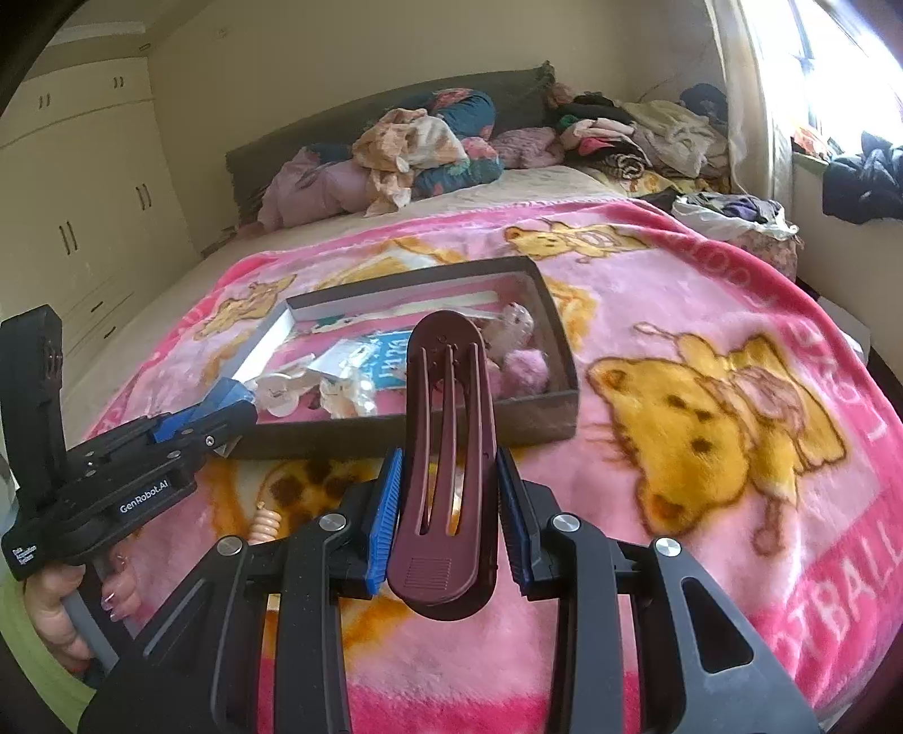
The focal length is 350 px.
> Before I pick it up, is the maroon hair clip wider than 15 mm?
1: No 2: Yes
2
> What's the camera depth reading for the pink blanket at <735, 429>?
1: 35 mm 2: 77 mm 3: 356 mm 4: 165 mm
4
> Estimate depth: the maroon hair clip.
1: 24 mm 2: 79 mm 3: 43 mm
2
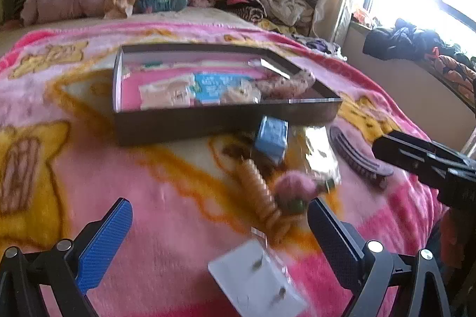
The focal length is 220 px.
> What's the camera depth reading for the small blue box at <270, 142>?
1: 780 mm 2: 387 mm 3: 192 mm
3
